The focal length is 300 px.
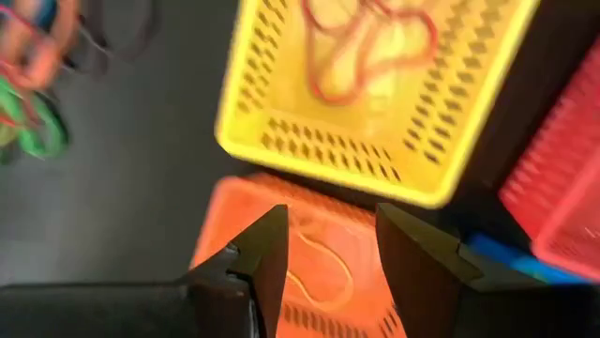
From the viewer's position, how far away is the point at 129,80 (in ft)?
0.620

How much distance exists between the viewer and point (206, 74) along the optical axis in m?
0.187

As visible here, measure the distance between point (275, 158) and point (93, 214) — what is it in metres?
0.157

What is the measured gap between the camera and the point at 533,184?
0.174 meters

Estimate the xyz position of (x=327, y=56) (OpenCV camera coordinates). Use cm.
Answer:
(1.7, -6.6, 17.9)

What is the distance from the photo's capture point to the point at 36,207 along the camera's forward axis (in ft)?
0.702

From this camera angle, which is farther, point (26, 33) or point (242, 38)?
point (26, 33)

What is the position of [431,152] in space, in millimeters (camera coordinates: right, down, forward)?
(70, -8, 159)

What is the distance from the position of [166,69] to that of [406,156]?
155 millimetres

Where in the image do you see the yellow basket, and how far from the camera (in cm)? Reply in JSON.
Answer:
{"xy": [376, 122], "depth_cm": 18.9}

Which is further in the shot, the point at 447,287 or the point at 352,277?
the point at 352,277

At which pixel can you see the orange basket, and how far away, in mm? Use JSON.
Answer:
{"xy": [309, 272], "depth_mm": 221}

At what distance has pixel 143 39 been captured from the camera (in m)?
0.182

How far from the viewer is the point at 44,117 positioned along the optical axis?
0.629 ft

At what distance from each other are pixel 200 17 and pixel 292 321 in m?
0.208

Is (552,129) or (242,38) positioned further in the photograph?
(552,129)

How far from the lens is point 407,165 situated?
0.561 feet

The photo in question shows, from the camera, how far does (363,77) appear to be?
0.598 ft

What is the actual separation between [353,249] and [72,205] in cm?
20.1
